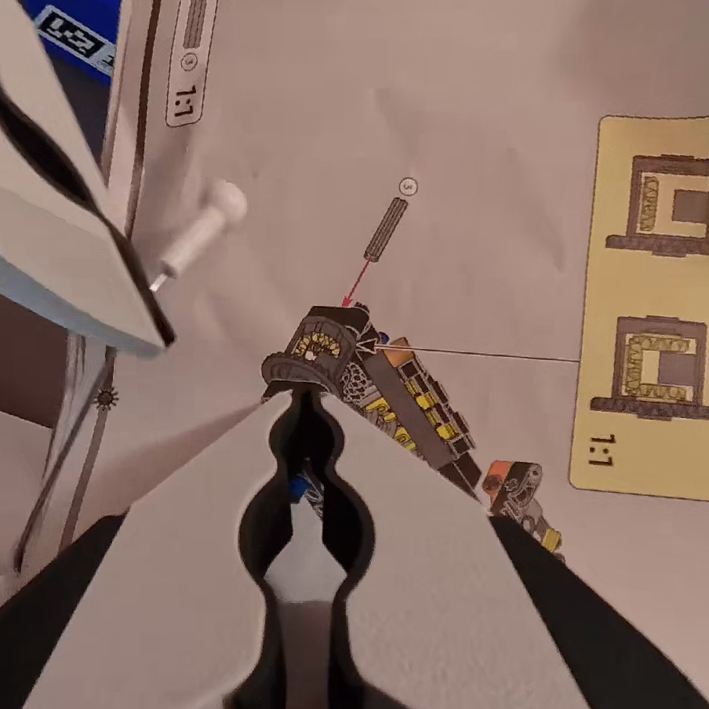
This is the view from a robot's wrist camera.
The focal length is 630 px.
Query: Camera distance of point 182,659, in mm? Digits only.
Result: 66
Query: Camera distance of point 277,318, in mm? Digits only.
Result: 151
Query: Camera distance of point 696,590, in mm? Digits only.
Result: 133
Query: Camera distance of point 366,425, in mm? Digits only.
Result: 117
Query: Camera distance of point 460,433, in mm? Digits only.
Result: 144
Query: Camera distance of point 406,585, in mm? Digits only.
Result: 80
